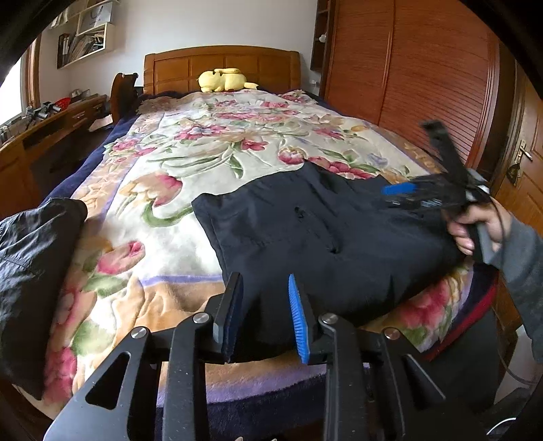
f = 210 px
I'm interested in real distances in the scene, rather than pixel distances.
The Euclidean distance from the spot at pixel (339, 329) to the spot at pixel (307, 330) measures 1.3 centimeters.
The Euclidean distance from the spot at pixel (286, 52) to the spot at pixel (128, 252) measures 209.3 centimeters.
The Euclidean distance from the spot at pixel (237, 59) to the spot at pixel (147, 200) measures 174.1 centimeters.
